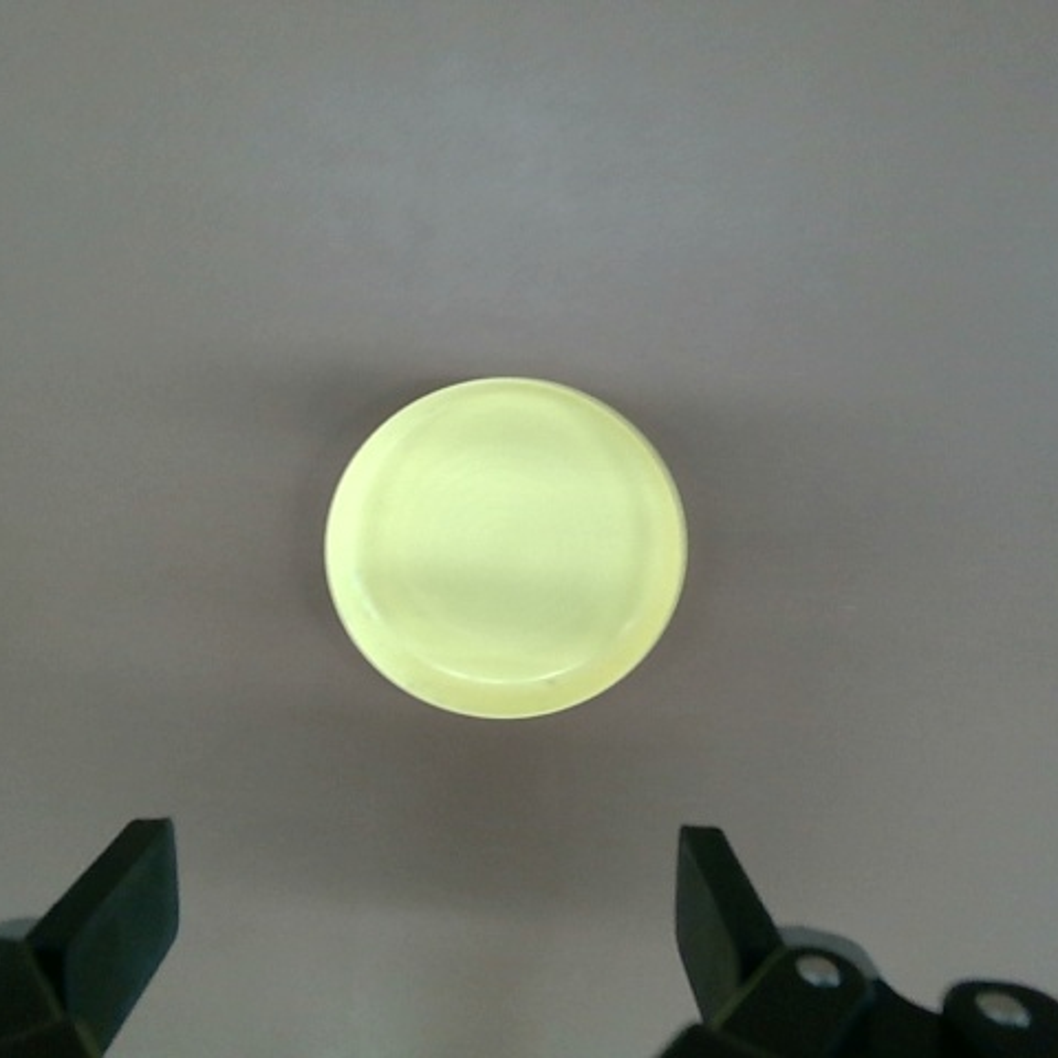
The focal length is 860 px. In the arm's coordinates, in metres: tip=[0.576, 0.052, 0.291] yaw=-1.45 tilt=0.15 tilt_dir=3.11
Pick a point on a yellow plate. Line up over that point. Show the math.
Yellow plate: at (508, 534)
Going straight down, the gripper lands at: (476, 497)
Offset right in the picture ≈ 0.017 m
Offset up in the picture ≈ -0.020 m
Picture right, in the arm's axes = (cos(yaw), sin(yaw)) = (cos(-1.45), sin(-1.45)) = (0.121, -0.993)
Picture up, in the arm's axes = (-sin(yaw), cos(yaw)) = (0.993, 0.121)
Move = offset right * picture right + offset up * picture up = 0.017 * (0.121, -0.993) + (-0.020) * (0.993, 0.121) = (-0.018, -0.019) m
Goal = tip + move = (0.576, 0.052) + (-0.018, -0.019) = (0.558, 0.033) m
Length of the move = sqrt((-0.018)^2 + (-0.019)^2) = 0.026 m
Lined up already (within 0.02 m)? 0.026 >= 0.02, so no
